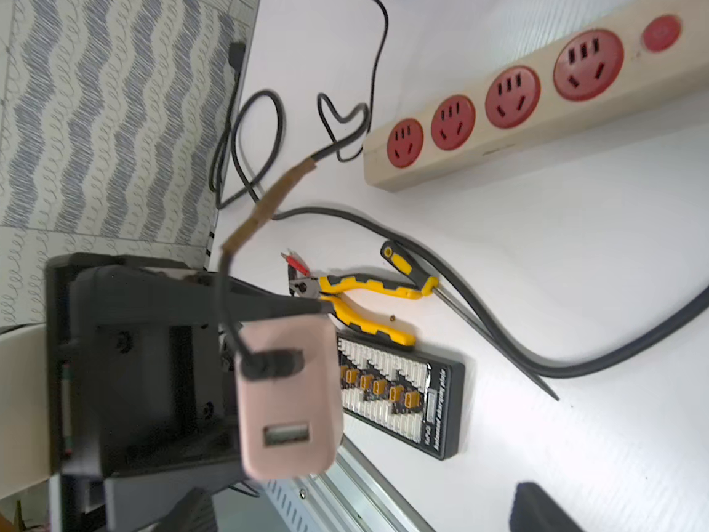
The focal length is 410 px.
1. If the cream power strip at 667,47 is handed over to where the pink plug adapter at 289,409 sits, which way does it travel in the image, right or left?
left
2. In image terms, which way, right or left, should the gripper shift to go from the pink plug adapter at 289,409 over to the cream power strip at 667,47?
right
